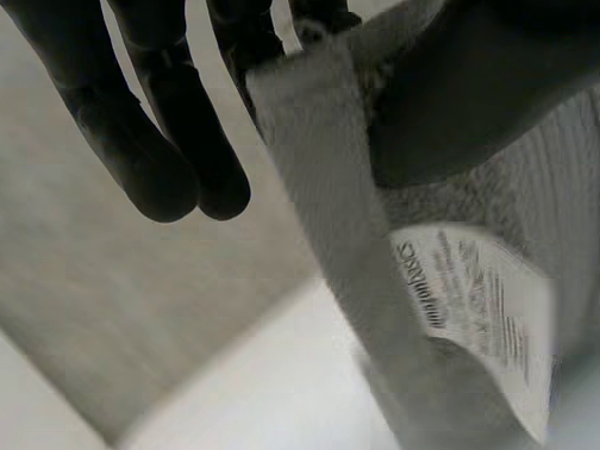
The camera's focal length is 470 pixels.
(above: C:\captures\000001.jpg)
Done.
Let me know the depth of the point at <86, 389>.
61.5 centimeters

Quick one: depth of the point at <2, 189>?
56.4 centimeters

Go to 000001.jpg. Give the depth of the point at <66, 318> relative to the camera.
60.0 centimeters

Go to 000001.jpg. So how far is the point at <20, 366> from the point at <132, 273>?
17.4 centimeters

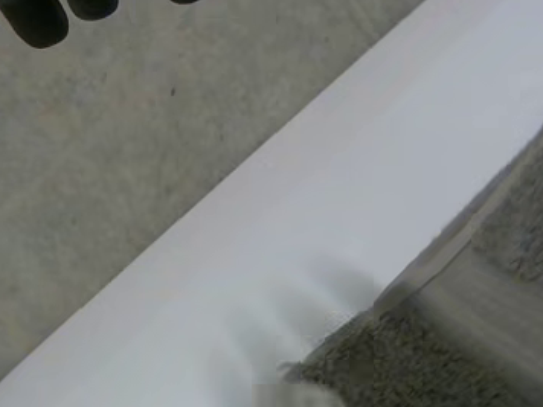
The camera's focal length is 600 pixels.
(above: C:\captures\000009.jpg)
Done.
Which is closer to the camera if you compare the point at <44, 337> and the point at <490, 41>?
the point at <490, 41>

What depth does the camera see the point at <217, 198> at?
57.9 centimeters

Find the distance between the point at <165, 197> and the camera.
60.1 centimeters

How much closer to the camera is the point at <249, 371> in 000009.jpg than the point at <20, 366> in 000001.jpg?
26.0 centimeters

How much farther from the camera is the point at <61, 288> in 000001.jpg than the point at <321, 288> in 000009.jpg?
26.3 centimeters

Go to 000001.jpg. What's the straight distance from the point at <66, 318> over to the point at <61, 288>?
4.0 centimeters

